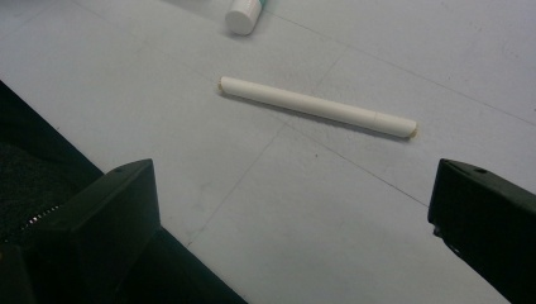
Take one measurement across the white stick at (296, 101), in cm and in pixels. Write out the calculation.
Actual span ≈ 14.6 cm
Opposite edges: (221, 82), (416, 131)
Span in pixels = sqrt((416 - 221)^2 + (131 - 82)^2) = 201 px
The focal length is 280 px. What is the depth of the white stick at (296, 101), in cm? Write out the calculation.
Depth = focal length * actual span / span in pixels = 280 * 14.6 / 201 = 20.3 cm
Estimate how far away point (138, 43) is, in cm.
26.1
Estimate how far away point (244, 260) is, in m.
0.17
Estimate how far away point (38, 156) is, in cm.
22.1
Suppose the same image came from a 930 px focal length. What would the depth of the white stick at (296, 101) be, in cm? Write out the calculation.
Depth = focal length * actual span / span in pixels = 930 * 14.6 / 201 = 67.6 cm
